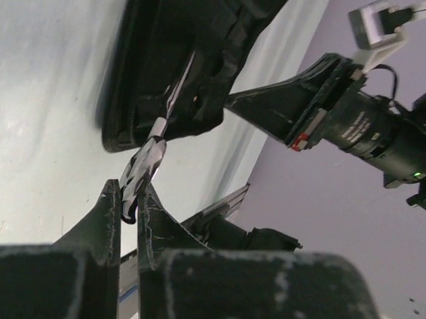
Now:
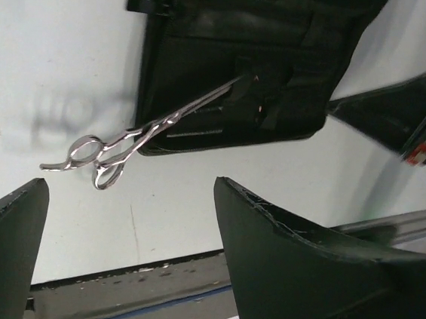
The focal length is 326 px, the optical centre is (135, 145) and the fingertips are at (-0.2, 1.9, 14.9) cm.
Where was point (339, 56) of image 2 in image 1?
[240, 55]
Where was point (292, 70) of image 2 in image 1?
[222, 61]
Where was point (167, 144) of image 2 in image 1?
[137, 136]
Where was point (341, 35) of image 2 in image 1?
[246, 34]
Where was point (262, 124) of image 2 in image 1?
[196, 114]
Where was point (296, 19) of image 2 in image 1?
[233, 9]
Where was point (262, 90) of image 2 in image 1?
[200, 79]
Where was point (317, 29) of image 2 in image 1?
[240, 23]
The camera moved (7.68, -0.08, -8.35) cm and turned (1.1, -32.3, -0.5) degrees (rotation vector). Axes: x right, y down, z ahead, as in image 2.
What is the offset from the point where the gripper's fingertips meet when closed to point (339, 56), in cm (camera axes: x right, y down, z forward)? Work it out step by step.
In image 1: (240, 55)
Lens distortion: small
Corrected for the turn = (240, 55) rotated by (-1.1, 32.3, 0.5) degrees = (525, 23)
Shift in x = 525 − 339 = 186 px
Pixels from centre = 525 − 135 = 390 px
Depth = (focal length × move right − pixels from centre × move ahead) ÷ shift = (326 × 7.68 − 390 × (-8.35)) ÷ 186 = (2503.68 − (-3256.5)) ÷ 186 = 5760.18 ÷ 186 = 31.0 cm
Right of the camera ≈ 19.7 cm
Down from the camera ≈ -8.5 cm
Offset = (right, down, depth) − fingertips = (19.7, -8.5, 31.0) − (-0.2, 1.9, 14.9) = (19.9, -10.4, 16.1) cm
If I closed now, would that point be between the fingertips? no
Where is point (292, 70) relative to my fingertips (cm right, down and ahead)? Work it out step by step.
In image 1: (222, 61)
Lens distortion: small
Corrected for the turn = (222, 61) rotated by (-1.1, 32.3, 0.5) degrees = (487, 36)
Shift in x = 487 − 292 = 195 px
Pixels from centre = 487 − 135 = 352 px
Depth = (focal length × move right − pixels from centre × move ahead) ÷ shift = (326 × 7.68 − 352 × (-8.35)) ÷ 195 = (2503.68 − (-2939.2)) ÷ 195 = 5442.88 ÷ 195 = 27.9 cm
Right of the camera ≈ 13.6 cm
Down from the camera ≈ -6.5 cm
Offset = (right, down, depth) − fingertips = (13.6, -6.5, 27.9) − (-0.2, 1.9, 14.9) = (13.8, -8.4, 13.0) cm
If I closed now, would that point be between the fingertips? no
